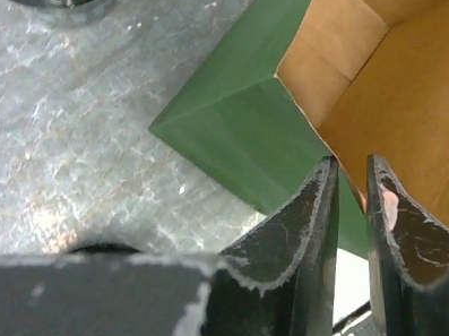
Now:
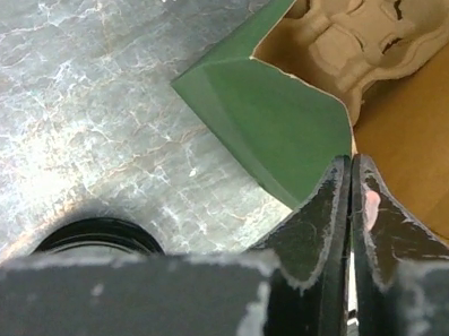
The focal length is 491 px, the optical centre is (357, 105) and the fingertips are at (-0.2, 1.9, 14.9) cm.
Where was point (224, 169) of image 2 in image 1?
[213, 182]
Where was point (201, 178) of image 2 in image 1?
[191, 194]
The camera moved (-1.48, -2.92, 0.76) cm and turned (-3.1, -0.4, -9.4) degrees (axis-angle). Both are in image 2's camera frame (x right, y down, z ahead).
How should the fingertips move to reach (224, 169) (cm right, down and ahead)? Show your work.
Same point in image 1: (213, 182)
Lens distortion: small
With the camera's turn undone = (213, 182) rotated by (3.1, 0.4, 9.4) degrees = (209, 131)
Parallax in y = 131 - 169 = -38 px
Pixels from centre = 131 - 105 = 26 px
Depth = (focal length * move down - pixels from centre * move ahead) / parallax = (491 * (-2.92) - 26 * 0.76) / (-38) = (-1433.72 - 19.76) / (-38) = -1453.48 / (-38) = 38.2 cm
Right of the camera = (x - centre x) * depth / focal length = (224 - 357) * 38.2 / 491 = -10.3 cm
Down from the camera = (y - centre y) * depth / focal length = (169 - 105) * 38.2 / 491 = 5.0 cm
Offset = (right, down, depth) - fingertips = (-10.3, 5.0, 38.2) - (-0.2, 1.9, 14.9) = (-10.1, 3.1, 23.3) cm
Between the fingers? no
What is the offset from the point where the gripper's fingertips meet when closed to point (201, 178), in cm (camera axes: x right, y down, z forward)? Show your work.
Same point in image 1: (191, 194)
Lens distortion: small
With the camera's turn undone = (191, 194) rotated by (3.1, 0.4, 9.4) degrees = (186, 139)
Parallax in y = 139 - 178 = -39 px
Pixels from centre = 139 - 105 = 34 px
Depth = (focal length * move down - pixels from centre * move ahead) / parallax = (491 * (-2.92) - 34 * 0.76) / (-39) = (-1433.72 - 25.84) / (-39) = -1459.56 / (-39) = 37.4 cm
Right of the camera = (x - centre x) * depth / focal length = (201 - 357) * 37.4 / 491 = -11.9 cm
Down from the camera = (y - centre y) * depth / focal length = (178 - 105) * 37.4 / 491 = 5.6 cm
Offset = (right, down, depth) - fingertips = (-11.9, 5.6, 37.4) - (-0.2, 1.9, 14.9) = (-11.7, 3.7, 22.5) cm
Between the fingers? no
